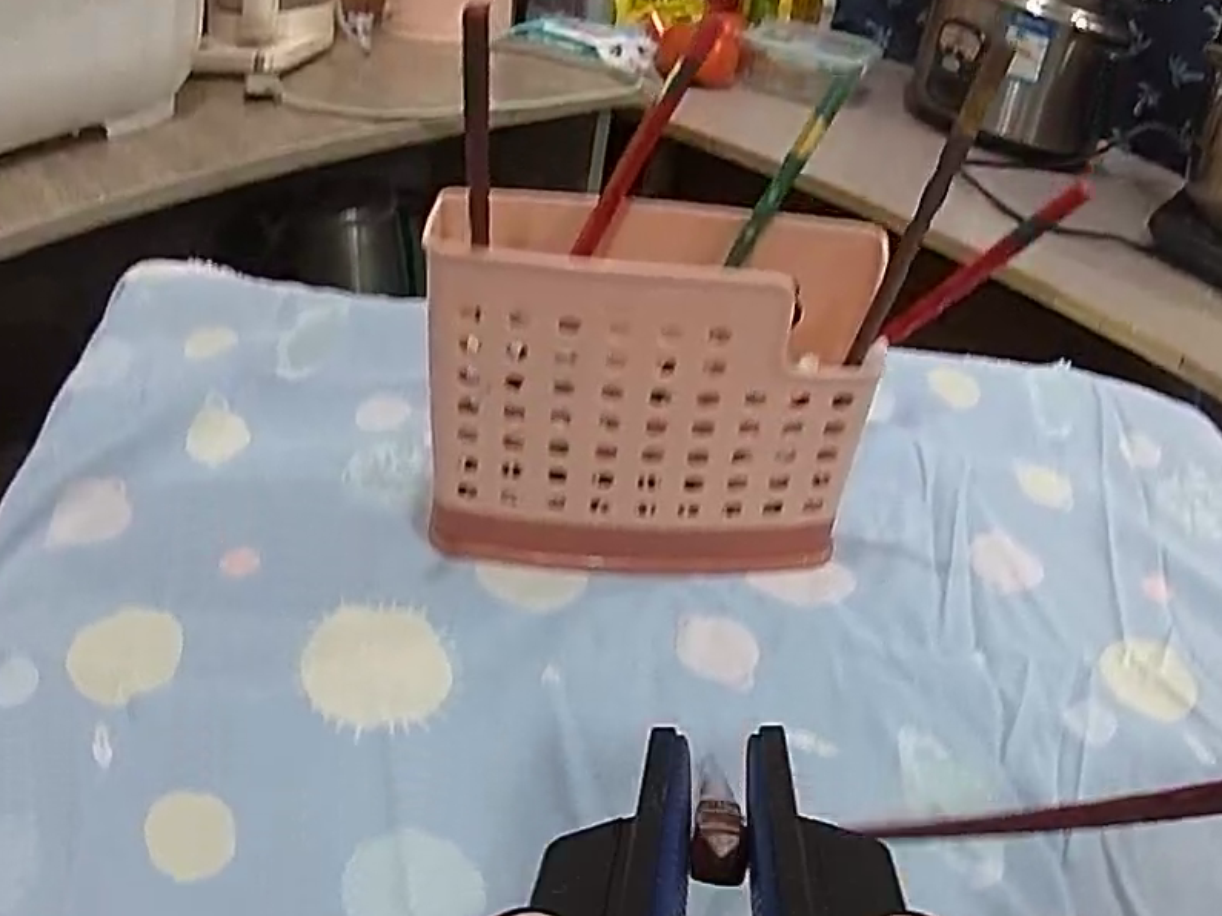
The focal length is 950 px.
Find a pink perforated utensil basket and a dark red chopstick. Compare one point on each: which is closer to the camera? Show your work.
Pink perforated utensil basket: pixel (634, 408), depth ≈ 37.1 cm
Dark red chopstick: pixel (1069, 200), depth ≈ 32.3 cm
Depths: 32.3 < 37.1
Closer to the camera: dark red chopstick
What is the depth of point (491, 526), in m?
0.406
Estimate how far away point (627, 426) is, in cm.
37.6
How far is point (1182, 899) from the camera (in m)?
0.317
